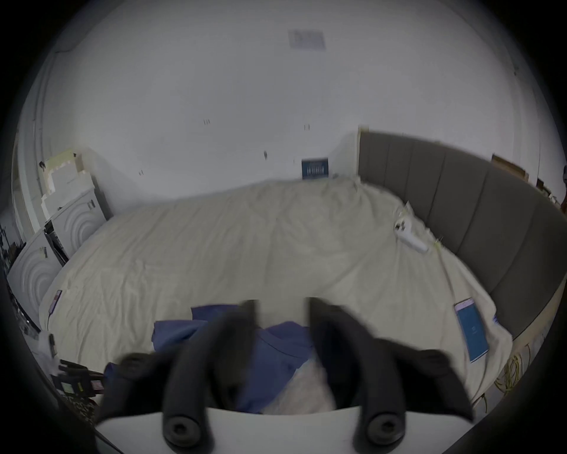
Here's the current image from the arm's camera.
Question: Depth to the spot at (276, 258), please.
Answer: Roughly 42.9cm.

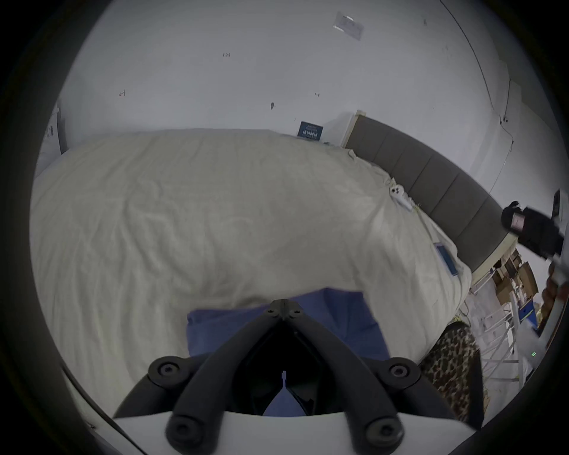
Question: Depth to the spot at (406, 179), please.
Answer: Roughly 65.9cm.

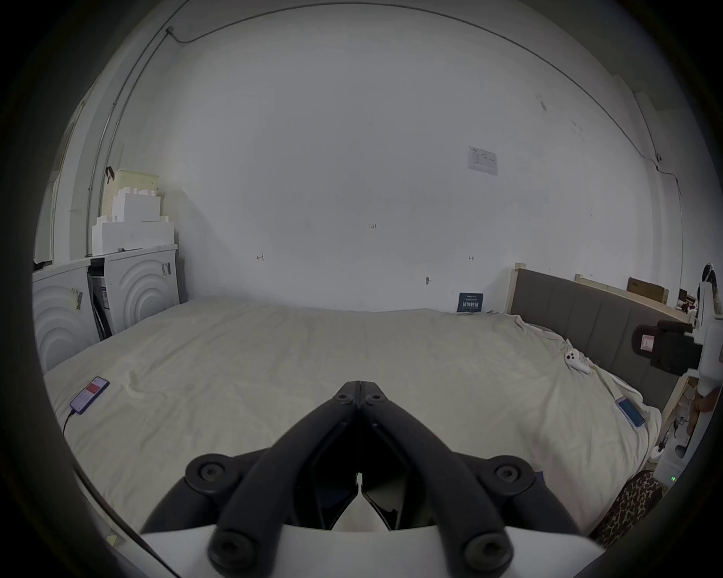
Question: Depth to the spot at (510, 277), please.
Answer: Roughly 121.0cm.

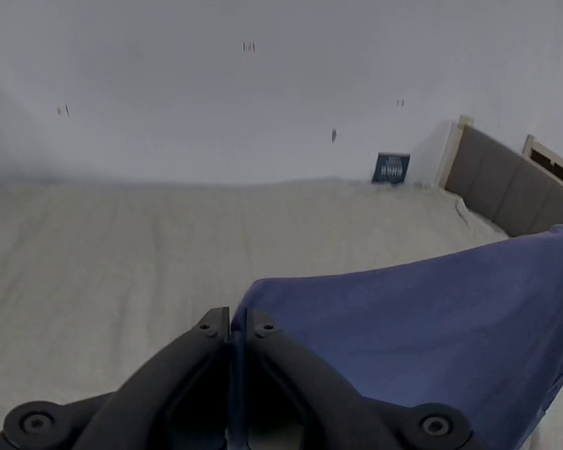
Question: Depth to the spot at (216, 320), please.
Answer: Roughly 10.0cm.

